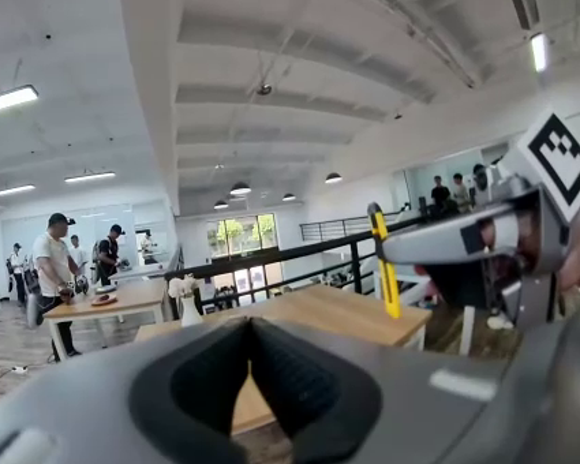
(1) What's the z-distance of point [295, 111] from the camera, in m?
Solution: I'd say 4.335 m.
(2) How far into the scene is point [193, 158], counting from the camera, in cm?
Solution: Somewhere near 516.0 cm.
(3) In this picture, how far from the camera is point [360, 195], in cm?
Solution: Point [360, 195] sits about 653.4 cm away.
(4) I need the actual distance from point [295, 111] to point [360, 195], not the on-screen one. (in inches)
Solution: Just about 135.2 in.
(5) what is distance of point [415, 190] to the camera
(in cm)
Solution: Roughly 641.9 cm.
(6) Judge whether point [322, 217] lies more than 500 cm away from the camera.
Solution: yes
